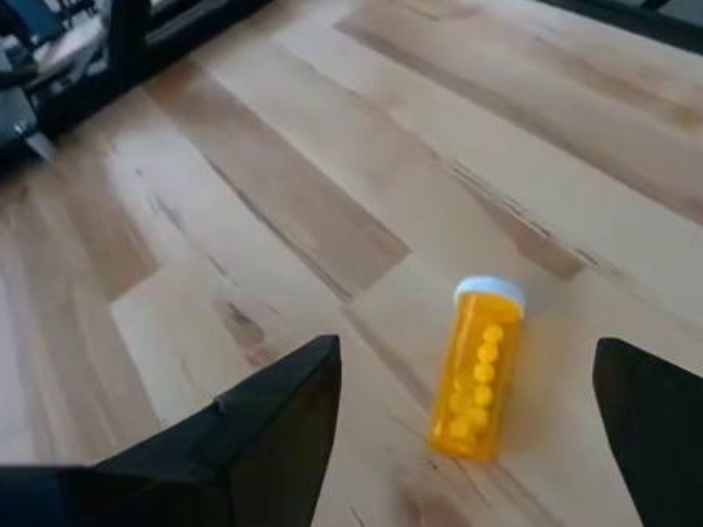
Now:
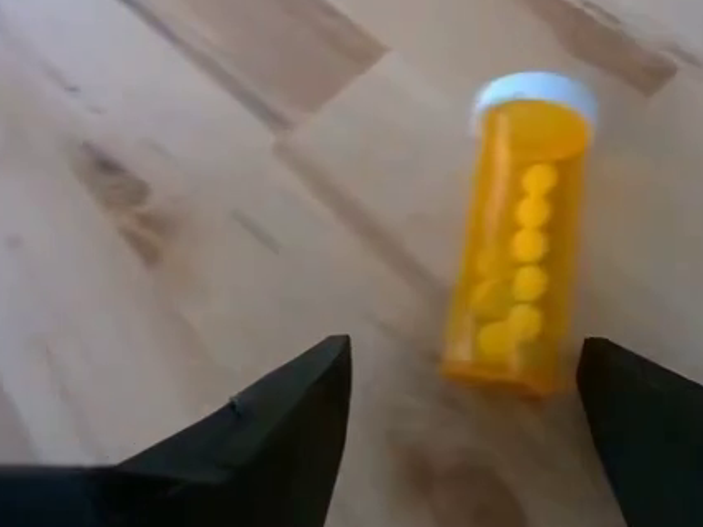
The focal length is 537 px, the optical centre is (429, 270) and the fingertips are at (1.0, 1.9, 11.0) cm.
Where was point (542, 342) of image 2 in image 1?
[485, 432]
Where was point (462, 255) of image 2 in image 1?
[443, 376]
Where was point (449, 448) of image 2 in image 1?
[428, 493]
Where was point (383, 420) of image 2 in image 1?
[391, 475]
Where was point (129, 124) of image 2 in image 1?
[255, 293]
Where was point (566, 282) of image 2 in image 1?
[502, 396]
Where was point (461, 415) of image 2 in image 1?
[436, 473]
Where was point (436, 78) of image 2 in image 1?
[440, 269]
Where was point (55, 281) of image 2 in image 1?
[206, 388]
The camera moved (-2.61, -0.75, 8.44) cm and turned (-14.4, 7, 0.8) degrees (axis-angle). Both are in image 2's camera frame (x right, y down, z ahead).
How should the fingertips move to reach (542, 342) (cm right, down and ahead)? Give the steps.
Same point in image 1: (485, 432)
Lens distortion: small
Corrected for the turn = (485, 432) rotated by (14.4, -7, -0.8) degrees = (419, 291)
Parallax in x = 419 − 542 = -123 px
Pixels from centre = 419 − 429 = -10 px
Depth = (focal length × move right − pixels from centre × move ahead) / parallax = (537 × (-2.61) − (-10) × 8.44) / (-123) = (-1401.57 − (-84.4)) / (-123) = -1317.17 / (-123) = 10.7 cm
Right of the camera = (x − centre x) × depth / focal length = (542 − 429) × 10.7 / 537 = 2.3 cm
Down from the camera = (y − centre y) × depth / focal length = (342 − 270) × 10.7 / 537 = 1.4 cm
Offset = (right, down, depth) − fingertips = (2.3, 1.4, 10.7) − (1.0, 1.9, 11.0) = (1.3, -0.5, -0.3) cm
Between the fingers? yes
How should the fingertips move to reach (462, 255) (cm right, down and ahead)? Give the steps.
Same point in image 1: (443, 376)
Lens distortion: small
Corrected for the turn = (443, 376) rotated by (14.4, -7, -0.8) degrees = (378, 240)
Parallax in x = 378 − 462 = -84 px
Pixels from centre = 378 − 429 = -51 px
Depth = (focal length × move right − pixels from centre × move ahead) / parallax = (537 × (-2.61) − (-51) × 8.44) / (-84) = (-1401.57 − (-430.44)) / (-84) = -971.13 / (-84) = 11.6 cm
Right of the camera = (x − centre x) × depth / focal length = (462 − 429) × 11.6 / 537 = 0.7 cm
Down from the camera = (y − centre y) × depth / focal length = (255 − 270) × 11.6 / 537 = -0.3 cm
Offset = (right, down, depth) − fingertips = (0.7, -0.3, 11.6) − (1.0, 1.9, 11.0) = (-0.3, -2.2, 0.6) cm
Between the fingers? no
